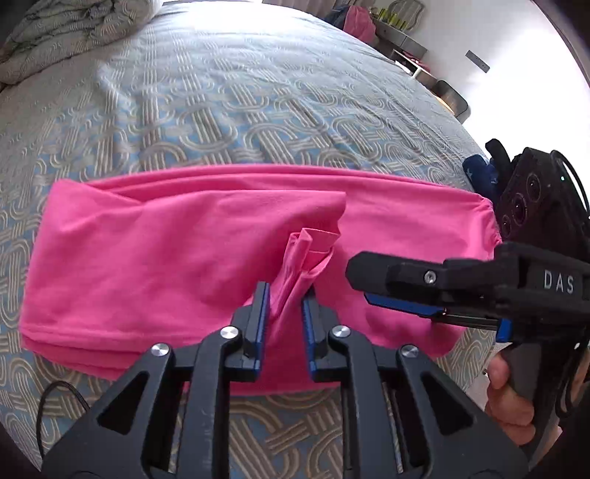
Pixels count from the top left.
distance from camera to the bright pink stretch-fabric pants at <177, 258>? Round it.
0.13 m

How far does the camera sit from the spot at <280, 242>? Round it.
0.15 m

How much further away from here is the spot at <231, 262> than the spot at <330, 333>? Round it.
0.06 m

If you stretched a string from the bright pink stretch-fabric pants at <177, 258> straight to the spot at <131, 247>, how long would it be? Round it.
0.03 m

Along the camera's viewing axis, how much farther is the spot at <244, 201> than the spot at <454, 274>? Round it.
0.08 m

